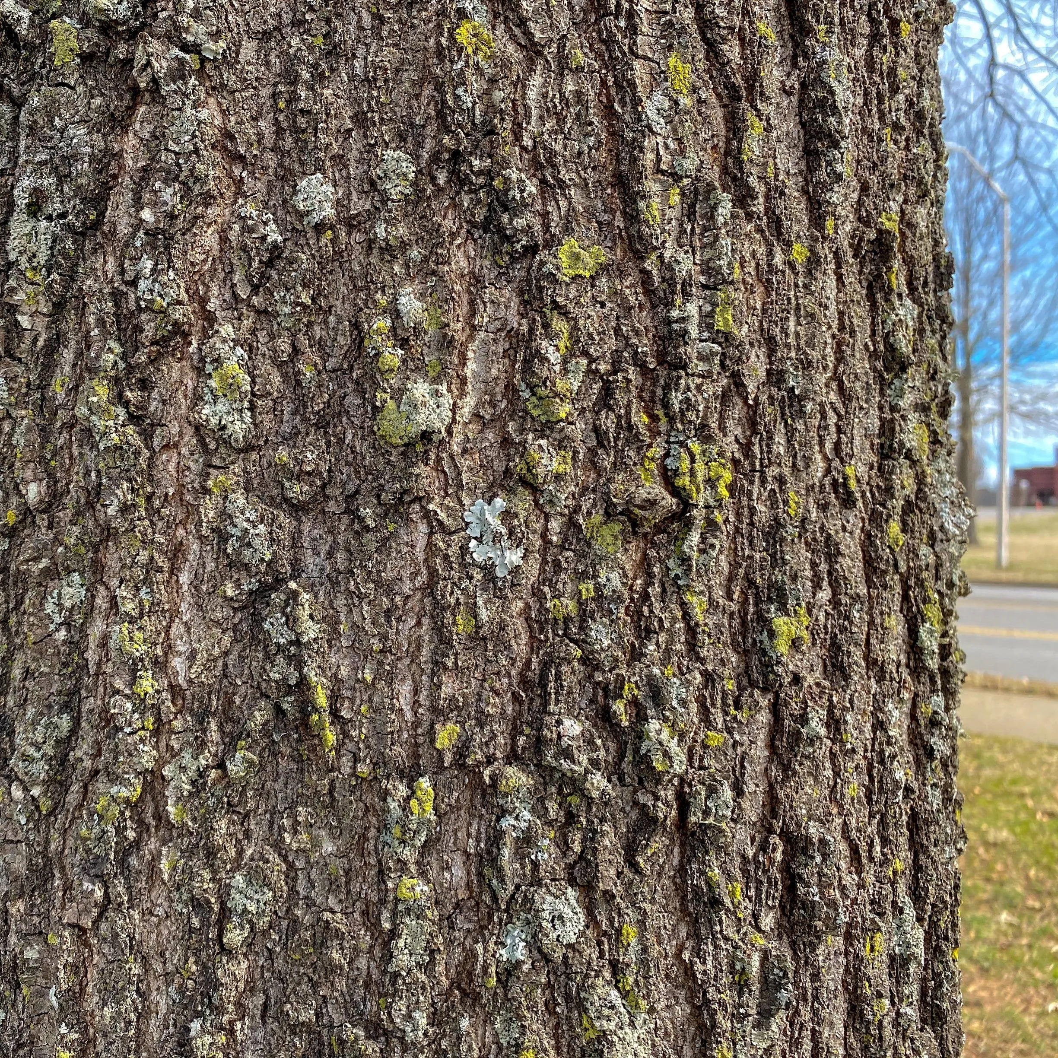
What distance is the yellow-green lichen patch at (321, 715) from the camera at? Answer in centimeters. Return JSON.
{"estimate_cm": 60.7}

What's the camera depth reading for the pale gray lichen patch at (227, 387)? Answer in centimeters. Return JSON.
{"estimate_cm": 61.5}

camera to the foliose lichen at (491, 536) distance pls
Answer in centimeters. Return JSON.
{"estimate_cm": 61.1}

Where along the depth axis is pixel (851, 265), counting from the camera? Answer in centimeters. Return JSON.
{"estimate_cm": 67.3}

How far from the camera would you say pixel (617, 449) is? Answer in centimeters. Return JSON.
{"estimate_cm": 61.7}

